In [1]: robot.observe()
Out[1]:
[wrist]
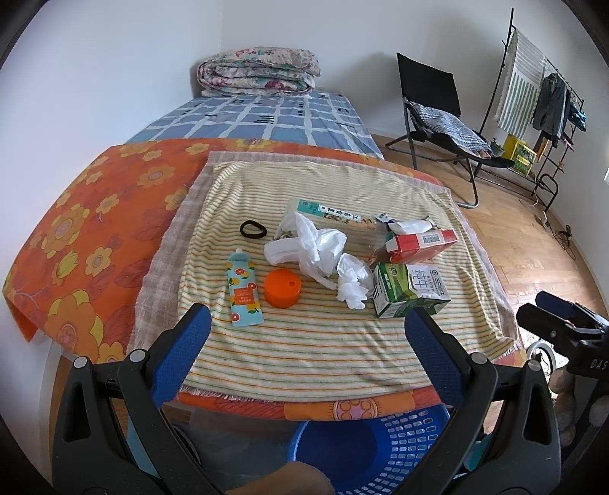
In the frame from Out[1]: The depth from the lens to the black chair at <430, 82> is 123.9 centimeters.
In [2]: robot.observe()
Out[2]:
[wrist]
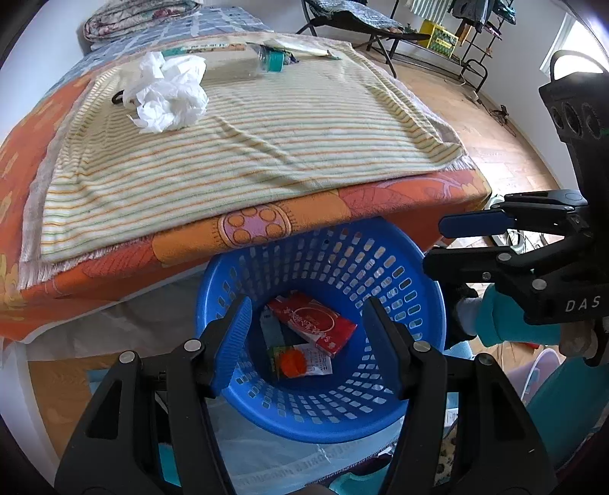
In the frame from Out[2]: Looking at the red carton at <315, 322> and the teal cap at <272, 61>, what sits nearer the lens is the teal cap.
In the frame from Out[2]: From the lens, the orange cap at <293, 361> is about 35.0 centimeters away.
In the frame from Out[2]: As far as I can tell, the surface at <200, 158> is 18.4 centimeters from the camera.
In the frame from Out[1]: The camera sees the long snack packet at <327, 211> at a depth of 33.3 centimeters.
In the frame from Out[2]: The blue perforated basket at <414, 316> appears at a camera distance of 25.0 centimeters.
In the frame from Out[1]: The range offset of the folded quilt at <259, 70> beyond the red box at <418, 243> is 79.4 centimeters.
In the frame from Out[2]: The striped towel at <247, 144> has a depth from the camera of 20.1 centimeters.
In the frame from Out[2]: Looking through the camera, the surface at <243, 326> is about 10.1 centimeters away.
